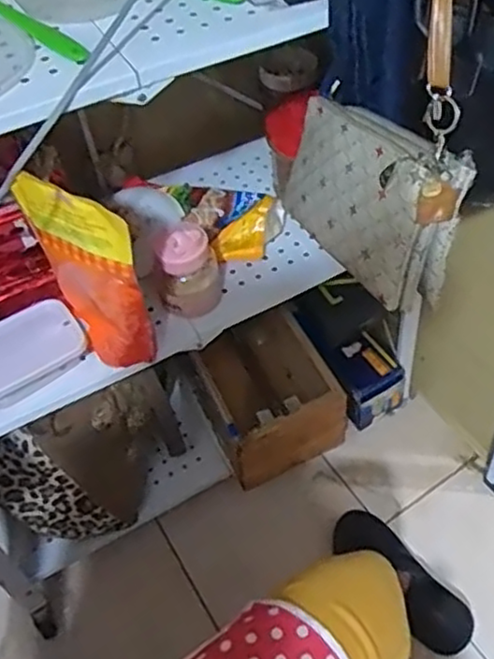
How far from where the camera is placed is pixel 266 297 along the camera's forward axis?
0.894 meters

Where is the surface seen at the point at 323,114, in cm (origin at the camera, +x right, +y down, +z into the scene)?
(7.6, -21.5, 65.3)

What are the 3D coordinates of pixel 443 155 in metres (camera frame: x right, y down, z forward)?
(0.158, -0.139, 0.523)

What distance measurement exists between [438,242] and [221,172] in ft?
1.789

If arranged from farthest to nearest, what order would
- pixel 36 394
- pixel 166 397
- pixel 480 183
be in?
pixel 166 397, pixel 36 394, pixel 480 183

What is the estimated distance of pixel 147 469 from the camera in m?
1.110

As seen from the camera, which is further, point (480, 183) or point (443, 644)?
point (443, 644)

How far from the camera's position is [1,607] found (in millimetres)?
1143

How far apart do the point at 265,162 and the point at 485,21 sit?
1.868 feet

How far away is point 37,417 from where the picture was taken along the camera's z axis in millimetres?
816

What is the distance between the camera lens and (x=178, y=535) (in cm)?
120.1

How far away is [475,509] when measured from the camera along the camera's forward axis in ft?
3.831

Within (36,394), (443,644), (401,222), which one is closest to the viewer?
(401,222)

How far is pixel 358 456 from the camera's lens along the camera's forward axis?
1.250 m

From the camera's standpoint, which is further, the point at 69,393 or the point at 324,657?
the point at 69,393

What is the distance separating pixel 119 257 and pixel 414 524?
748 mm

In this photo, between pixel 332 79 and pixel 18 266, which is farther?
pixel 18 266

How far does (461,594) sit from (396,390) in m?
0.319

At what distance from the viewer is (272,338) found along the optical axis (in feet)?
4.054

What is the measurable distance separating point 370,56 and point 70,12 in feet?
1.015

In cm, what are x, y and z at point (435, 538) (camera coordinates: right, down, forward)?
(31.2, 34.1, 114.3)

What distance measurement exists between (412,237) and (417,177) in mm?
50

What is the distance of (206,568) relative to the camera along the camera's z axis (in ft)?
3.879
